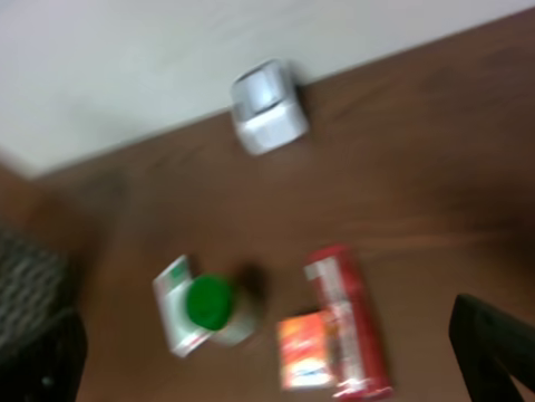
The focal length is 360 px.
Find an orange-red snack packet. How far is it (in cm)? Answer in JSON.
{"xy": [305, 372], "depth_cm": 37.5}
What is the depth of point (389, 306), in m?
0.394
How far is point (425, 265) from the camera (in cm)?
39.6
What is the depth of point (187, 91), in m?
0.707
